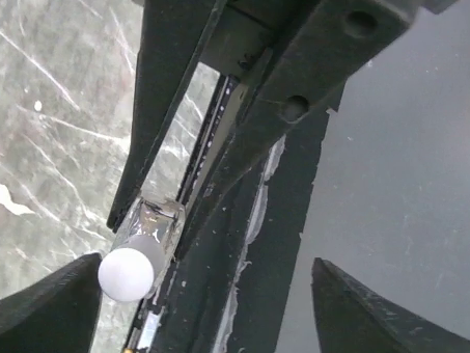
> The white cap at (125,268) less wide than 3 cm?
yes
